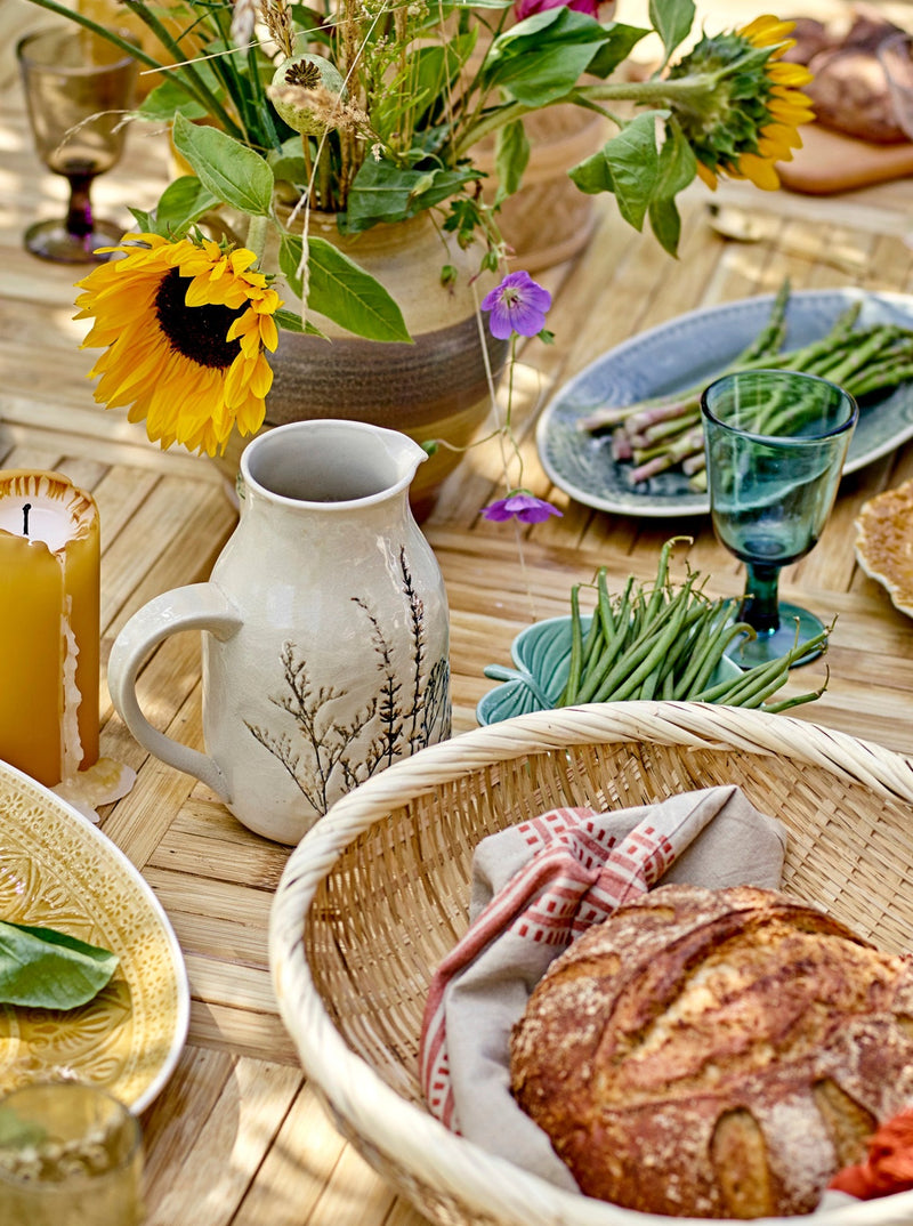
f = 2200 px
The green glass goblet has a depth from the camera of 4 ft.
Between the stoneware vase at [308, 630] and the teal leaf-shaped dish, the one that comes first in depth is the stoneware vase.
